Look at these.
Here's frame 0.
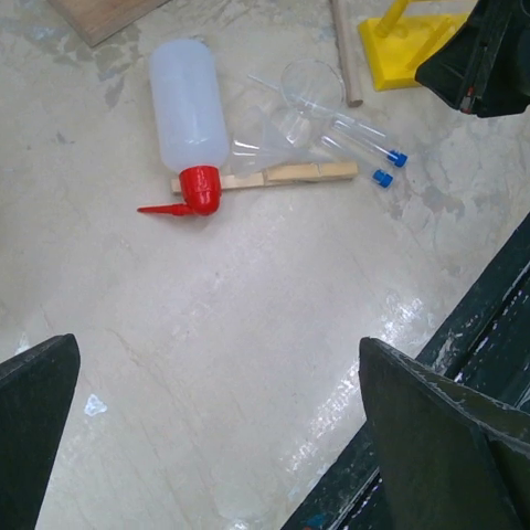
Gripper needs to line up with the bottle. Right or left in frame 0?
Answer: left
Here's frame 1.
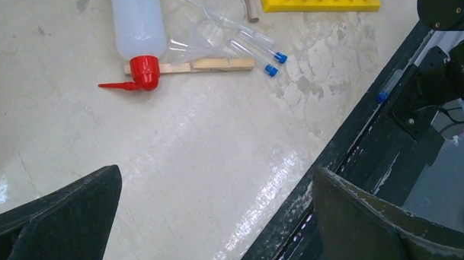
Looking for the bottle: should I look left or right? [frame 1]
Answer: left
